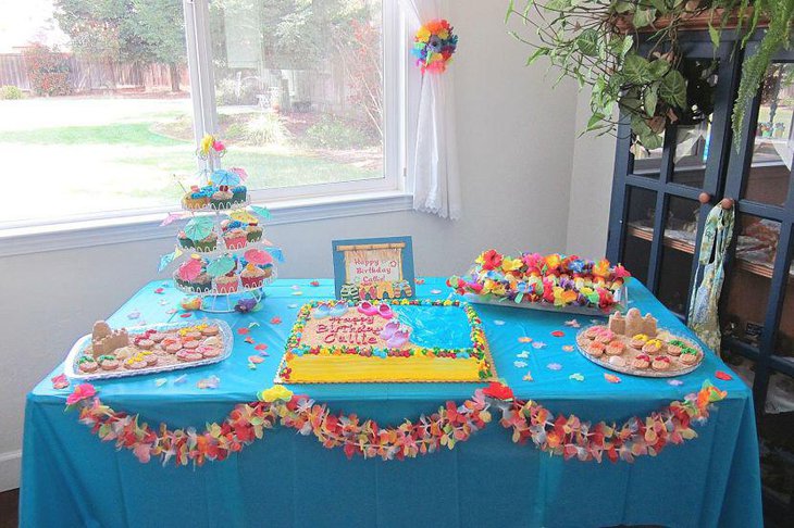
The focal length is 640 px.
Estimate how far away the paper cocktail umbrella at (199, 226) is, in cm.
177.4
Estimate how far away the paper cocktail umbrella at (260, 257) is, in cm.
188.1
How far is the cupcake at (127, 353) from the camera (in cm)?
160.4
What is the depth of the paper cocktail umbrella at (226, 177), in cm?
182.0
